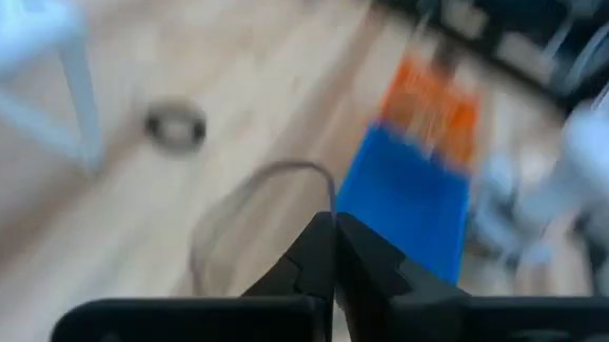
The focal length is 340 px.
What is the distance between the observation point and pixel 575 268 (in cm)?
40.7

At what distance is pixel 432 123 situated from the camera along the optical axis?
0.445 m

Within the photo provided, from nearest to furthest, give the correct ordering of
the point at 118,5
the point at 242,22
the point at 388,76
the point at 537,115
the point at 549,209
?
1. the point at 549,209
2. the point at 118,5
3. the point at 242,22
4. the point at 388,76
5. the point at 537,115

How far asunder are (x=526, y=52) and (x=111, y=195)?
2.367 feet

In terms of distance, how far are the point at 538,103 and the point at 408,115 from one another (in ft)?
1.158

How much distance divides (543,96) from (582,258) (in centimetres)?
33.9

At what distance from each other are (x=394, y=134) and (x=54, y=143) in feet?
0.978

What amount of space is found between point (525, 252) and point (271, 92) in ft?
1.032

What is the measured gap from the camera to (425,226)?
1.136ft

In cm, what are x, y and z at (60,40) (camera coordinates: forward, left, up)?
(17.2, 12.4, 6.6)

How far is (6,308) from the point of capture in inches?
8.29

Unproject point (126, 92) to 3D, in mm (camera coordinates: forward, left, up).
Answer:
(329, 172, 77)

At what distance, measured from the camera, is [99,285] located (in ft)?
0.768

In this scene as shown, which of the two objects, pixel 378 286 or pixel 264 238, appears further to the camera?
pixel 264 238

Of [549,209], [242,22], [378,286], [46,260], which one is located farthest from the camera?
[242,22]

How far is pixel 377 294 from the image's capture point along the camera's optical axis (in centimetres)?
6.4

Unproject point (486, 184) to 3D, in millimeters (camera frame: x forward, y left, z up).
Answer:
(347, -186, -14)

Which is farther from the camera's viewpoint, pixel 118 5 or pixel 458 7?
pixel 458 7

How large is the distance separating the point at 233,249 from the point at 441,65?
0.485 metres

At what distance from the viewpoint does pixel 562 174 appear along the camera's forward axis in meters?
0.261

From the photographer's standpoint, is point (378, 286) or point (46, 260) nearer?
point (378, 286)

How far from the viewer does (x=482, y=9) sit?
2.029ft

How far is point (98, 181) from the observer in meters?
0.273
